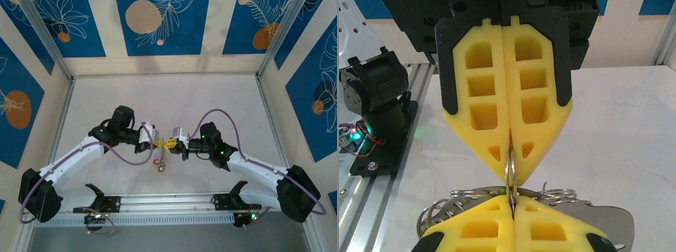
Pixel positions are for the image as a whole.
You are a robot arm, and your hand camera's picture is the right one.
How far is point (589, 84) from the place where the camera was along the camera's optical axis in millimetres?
581

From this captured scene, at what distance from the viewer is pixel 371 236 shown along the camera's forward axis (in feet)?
0.903

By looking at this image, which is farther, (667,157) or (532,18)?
(667,157)

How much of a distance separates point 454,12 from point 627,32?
73.6 cm

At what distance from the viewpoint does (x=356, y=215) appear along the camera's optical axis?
297 millimetres

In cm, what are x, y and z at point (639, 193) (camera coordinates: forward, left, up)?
(32.6, -19.5, -9.9)

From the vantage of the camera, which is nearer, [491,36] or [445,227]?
[445,227]

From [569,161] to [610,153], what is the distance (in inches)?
3.08

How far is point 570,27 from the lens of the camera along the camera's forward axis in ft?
0.401

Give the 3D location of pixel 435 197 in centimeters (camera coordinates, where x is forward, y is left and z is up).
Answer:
(31.7, 10.1, -10.1)

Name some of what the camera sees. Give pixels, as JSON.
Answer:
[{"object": "silver blade", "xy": [611, 222]}, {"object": "keyring", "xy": [511, 172]}]

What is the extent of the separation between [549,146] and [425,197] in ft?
0.908

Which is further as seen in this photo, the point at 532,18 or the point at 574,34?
the point at 574,34

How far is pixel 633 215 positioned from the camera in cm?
29.9

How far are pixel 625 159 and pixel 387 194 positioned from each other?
38.0cm

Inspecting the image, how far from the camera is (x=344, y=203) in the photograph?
0.309 metres

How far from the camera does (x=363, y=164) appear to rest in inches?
13.86

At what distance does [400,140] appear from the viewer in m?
0.394
